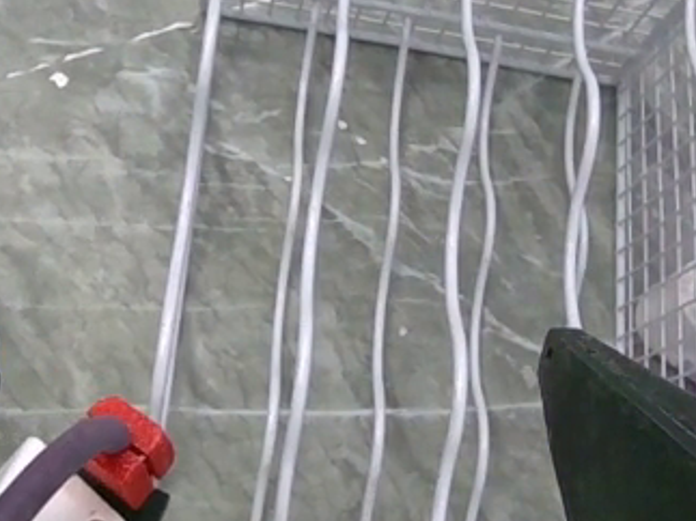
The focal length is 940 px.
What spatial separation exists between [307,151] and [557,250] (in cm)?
11.6

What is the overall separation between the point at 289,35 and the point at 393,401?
16.8 cm

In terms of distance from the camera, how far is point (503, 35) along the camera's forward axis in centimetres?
42.2

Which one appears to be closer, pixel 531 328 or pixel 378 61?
pixel 531 328

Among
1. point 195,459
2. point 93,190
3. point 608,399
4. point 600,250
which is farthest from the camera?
point 600,250

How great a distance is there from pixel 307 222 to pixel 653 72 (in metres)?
0.171

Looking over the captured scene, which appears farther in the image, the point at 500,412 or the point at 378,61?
the point at 378,61

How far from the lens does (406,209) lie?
40.1 cm

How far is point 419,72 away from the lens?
0.425m

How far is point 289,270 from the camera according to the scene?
383 mm

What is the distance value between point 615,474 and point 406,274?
27.7 centimetres

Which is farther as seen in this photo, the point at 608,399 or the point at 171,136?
the point at 171,136

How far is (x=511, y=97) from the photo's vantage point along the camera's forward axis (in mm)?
430

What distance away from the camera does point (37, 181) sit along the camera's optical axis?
37.2cm

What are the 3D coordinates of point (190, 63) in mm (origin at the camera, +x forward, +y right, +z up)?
(402, -69, 86)

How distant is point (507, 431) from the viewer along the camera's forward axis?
1.239 ft

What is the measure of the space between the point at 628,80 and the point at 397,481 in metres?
0.216

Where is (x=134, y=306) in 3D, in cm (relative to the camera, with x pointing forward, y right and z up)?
(36.4, -8.4, -1.8)

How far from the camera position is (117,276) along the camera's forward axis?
366 millimetres

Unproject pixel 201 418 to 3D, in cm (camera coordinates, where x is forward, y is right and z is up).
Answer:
(35.6, -5.6, -6.0)

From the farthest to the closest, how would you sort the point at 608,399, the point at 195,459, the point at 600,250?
the point at 600,250, the point at 195,459, the point at 608,399

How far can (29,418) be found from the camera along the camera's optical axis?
34.3cm

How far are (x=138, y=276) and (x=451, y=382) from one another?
0.132 meters
